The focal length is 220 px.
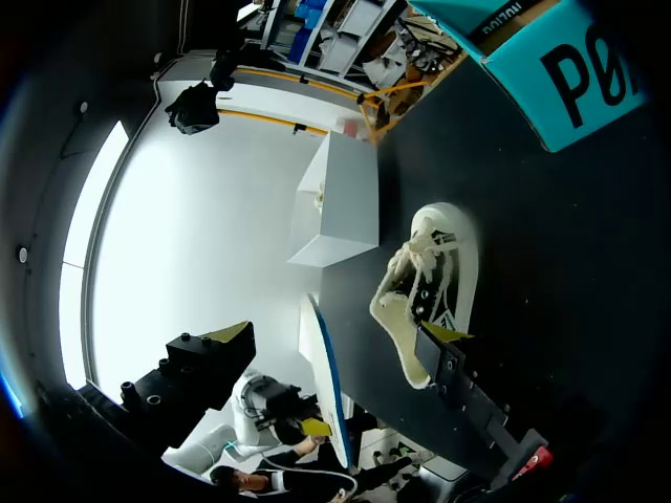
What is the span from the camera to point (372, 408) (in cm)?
38.5

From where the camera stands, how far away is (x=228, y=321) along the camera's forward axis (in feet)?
4.581

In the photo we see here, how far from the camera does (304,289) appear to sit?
64.57 inches

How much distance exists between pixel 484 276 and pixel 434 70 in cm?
166.6

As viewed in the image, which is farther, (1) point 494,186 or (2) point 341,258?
(2) point 341,258

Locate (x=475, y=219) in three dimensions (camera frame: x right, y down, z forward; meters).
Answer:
(0.189, -0.040, 0.259)

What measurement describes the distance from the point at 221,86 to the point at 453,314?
209.6 centimetres

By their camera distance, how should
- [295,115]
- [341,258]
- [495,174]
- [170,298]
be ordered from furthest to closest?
1. [295,115]
2. [170,298]
3. [341,258]
4. [495,174]

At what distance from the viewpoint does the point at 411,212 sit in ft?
1.310

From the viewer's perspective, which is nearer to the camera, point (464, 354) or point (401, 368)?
point (464, 354)

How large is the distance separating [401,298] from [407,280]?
31 millimetres

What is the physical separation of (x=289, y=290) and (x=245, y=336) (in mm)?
1551

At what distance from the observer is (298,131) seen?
1.757 m

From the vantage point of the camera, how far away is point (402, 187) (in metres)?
0.436

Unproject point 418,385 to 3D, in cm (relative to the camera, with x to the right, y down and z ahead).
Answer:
(10.9, 18.0, 23.9)

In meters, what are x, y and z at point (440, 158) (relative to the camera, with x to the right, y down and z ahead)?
(0.181, -0.157, 0.332)

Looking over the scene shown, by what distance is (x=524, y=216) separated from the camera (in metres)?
0.185

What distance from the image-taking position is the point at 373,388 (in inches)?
15.78

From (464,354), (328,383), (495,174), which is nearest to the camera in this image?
(464,354)

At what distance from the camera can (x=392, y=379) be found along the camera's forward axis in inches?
13.98

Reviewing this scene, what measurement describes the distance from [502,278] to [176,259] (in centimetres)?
174.6

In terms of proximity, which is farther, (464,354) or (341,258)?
(341,258)

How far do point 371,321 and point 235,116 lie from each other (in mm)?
2000
